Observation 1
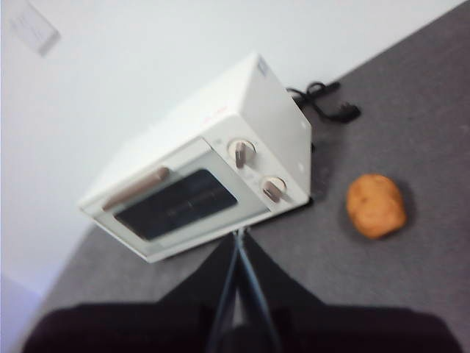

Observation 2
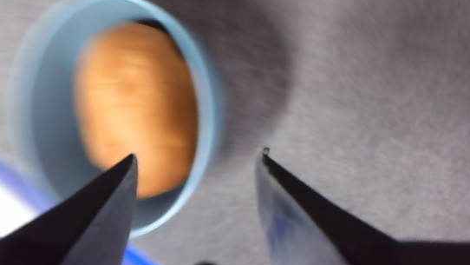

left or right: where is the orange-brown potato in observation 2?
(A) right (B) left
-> (B) left
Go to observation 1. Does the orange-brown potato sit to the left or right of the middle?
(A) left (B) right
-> (B) right
